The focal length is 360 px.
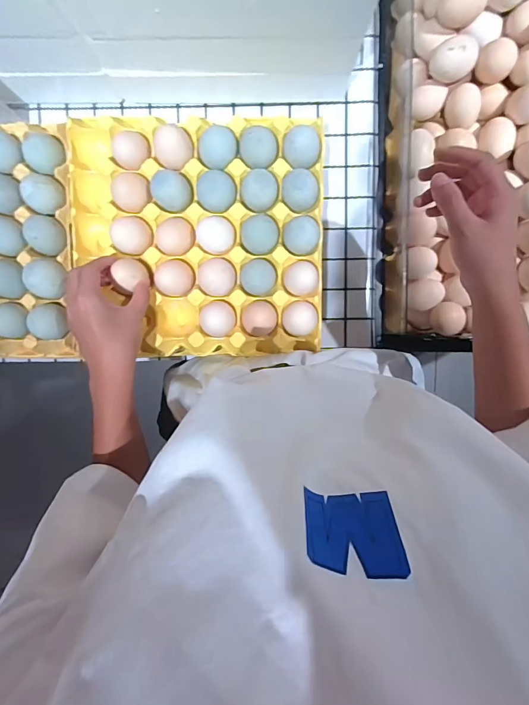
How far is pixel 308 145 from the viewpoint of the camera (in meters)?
0.410

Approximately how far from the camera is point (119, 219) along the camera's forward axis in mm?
421

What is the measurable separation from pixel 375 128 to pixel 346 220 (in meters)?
0.128

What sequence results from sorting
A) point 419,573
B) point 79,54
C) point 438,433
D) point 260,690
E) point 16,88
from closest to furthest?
point 260,690 → point 419,573 → point 438,433 → point 79,54 → point 16,88

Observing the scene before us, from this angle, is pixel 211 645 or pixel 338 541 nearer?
pixel 211 645

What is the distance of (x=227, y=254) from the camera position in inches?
17.07

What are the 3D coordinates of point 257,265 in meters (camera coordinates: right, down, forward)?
(-0.008, -0.104, 0.434)

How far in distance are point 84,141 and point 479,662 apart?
0.564m

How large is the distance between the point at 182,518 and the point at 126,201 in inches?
13.86

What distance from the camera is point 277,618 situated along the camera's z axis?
160 mm

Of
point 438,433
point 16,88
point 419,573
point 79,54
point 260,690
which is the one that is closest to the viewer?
point 260,690

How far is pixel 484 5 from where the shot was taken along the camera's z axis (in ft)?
1.345

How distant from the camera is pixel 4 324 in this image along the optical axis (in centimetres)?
43.2

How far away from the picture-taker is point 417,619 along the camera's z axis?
155 millimetres

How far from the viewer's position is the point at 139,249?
1.422ft

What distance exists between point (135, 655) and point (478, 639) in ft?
0.478

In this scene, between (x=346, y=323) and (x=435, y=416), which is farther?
(x=346, y=323)

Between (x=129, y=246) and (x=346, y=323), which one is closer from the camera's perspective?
(x=129, y=246)

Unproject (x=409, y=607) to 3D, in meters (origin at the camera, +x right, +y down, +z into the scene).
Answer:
(0.064, 0.112, 0.159)

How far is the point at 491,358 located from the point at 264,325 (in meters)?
0.233

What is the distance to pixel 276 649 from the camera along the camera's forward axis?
15.2 centimetres

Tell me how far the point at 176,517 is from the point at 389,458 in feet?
0.456

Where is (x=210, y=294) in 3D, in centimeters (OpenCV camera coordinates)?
(-6.4, -6.8, 42.6)
